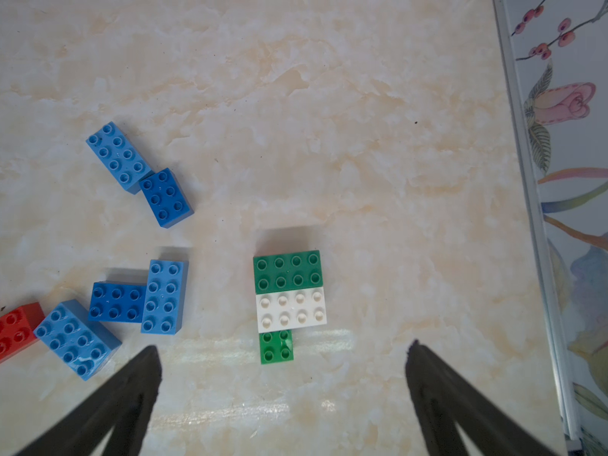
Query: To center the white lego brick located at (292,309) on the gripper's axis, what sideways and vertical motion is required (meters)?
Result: Right by 0.004 m, then down by 0.086 m.
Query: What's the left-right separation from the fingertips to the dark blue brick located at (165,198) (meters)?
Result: Left by 0.123 m.
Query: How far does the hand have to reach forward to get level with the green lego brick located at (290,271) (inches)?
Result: Roughly 5.3 in.
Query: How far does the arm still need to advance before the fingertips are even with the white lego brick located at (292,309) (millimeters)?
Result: Roughly 115 mm.
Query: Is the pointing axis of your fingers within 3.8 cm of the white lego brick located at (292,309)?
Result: No.
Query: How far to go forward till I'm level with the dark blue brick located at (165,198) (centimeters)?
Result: Roughly 17.7 cm.
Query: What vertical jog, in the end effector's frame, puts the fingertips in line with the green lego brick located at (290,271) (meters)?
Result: Down by 0.060 m.
